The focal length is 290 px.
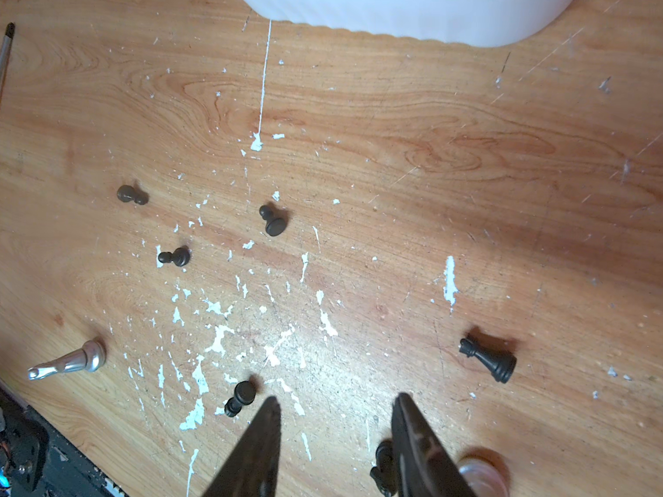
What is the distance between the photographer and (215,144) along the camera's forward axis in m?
0.253

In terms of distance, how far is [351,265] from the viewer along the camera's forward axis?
0.210 meters

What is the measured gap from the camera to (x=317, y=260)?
22.0cm

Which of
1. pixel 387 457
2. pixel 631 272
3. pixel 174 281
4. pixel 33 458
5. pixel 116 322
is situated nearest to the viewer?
pixel 631 272

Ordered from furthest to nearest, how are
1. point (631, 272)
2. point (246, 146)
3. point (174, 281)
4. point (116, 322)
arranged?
point (116, 322) > point (174, 281) > point (246, 146) > point (631, 272)

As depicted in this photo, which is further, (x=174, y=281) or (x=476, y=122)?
(x=174, y=281)

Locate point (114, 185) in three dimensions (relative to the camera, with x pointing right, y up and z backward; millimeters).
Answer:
(-220, 60, -304)

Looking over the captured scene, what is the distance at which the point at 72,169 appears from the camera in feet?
1.081

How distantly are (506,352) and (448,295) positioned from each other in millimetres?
43

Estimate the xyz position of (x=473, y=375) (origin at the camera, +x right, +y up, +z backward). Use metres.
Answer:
(0.088, -0.073, -0.181)

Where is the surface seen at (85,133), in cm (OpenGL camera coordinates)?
(-26.4, 11.5, -32.0)

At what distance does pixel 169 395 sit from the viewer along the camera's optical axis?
0.924ft

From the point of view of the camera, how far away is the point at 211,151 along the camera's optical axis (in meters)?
0.255

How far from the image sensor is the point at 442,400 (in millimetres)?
189

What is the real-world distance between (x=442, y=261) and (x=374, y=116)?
0.335 ft

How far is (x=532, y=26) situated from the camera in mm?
150

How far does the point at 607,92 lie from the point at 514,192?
65mm

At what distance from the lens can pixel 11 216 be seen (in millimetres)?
379

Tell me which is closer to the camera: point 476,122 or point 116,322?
point 476,122

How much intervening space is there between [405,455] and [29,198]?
1.601ft

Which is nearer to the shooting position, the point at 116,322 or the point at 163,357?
the point at 163,357

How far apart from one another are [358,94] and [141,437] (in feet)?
1.166

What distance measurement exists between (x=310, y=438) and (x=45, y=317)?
0.350m
